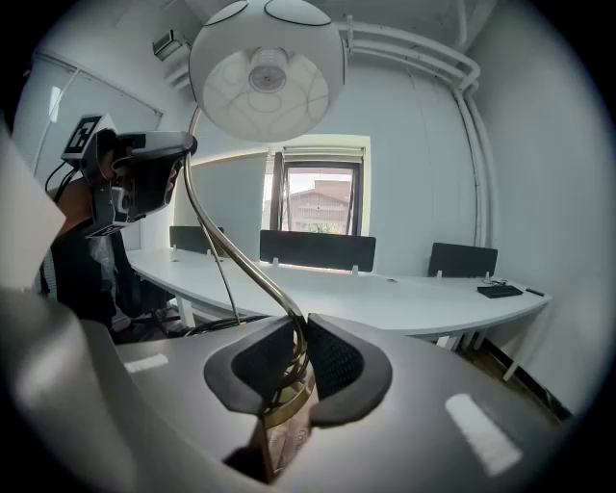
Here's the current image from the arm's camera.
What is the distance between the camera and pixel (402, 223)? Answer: 0.94 m.
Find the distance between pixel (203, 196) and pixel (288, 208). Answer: 0.92 m.
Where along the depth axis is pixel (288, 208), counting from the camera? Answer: 1.34 m.
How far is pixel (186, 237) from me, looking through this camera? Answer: 1.18 m.
